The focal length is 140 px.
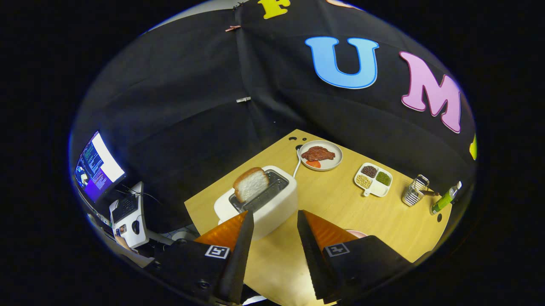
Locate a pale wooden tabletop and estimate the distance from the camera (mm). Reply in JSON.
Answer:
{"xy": [324, 200], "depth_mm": 443}

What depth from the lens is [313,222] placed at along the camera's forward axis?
11.2 centimetres

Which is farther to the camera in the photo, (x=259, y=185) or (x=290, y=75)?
(x=290, y=75)

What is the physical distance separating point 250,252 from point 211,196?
12.06 inches

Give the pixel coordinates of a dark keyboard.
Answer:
[124, 208]

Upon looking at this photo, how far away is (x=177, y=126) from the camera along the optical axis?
0.608 meters

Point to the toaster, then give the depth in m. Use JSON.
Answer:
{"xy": [272, 204], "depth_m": 0.288}

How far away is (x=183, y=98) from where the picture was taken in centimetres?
57.0

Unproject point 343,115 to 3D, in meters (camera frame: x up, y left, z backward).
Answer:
(0.240, -0.327, -0.589)

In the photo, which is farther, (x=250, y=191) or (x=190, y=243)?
(x=250, y=191)

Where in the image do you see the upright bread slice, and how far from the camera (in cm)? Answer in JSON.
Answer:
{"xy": [250, 183], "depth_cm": 30.1}

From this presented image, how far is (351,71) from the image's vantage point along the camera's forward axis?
0.403 metres

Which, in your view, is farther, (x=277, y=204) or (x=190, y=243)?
(x=277, y=204)

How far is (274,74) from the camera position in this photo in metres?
0.695

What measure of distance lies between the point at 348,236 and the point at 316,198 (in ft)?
1.293

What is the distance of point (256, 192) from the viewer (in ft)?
1.021

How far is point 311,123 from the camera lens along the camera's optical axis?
2.546 ft

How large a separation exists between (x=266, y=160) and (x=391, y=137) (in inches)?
23.82

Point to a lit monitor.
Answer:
(97, 167)

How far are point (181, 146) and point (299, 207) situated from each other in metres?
0.710

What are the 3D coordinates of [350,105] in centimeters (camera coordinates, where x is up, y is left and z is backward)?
(27.8, -33.8, -52.6)

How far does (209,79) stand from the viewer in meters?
0.618
